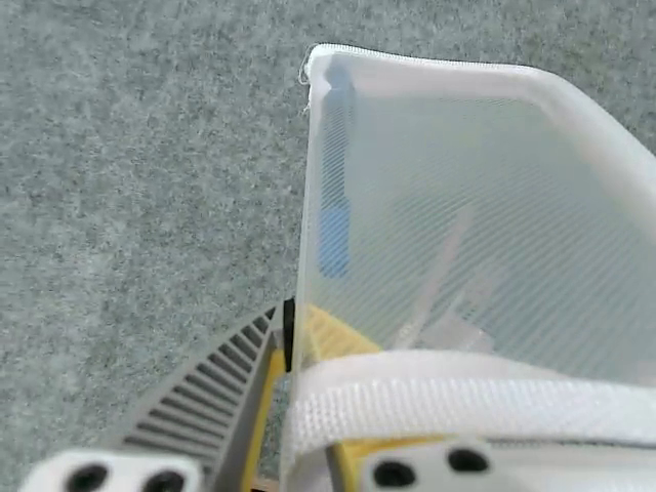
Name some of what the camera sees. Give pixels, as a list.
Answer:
- mesh (460,226)

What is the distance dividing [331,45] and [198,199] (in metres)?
0.101

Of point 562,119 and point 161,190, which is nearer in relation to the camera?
point 562,119

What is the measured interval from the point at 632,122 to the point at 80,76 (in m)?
0.282

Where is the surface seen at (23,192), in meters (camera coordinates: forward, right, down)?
(0.224, -0.140, -0.023)

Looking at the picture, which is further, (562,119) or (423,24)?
(423,24)

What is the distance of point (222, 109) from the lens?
9.06 inches

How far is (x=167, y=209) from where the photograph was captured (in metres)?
0.233

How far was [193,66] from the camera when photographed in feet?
0.741

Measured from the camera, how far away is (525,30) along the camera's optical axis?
0.797ft

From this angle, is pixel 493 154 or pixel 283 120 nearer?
pixel 493 154

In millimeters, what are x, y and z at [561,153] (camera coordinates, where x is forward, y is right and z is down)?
(197, 103, -36)

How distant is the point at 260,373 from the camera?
82 millimetres

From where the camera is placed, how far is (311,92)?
22.3cm

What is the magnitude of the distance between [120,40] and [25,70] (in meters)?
0.046

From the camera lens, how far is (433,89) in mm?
191

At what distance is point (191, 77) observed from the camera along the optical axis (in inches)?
8.92

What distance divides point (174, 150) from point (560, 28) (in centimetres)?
20.9
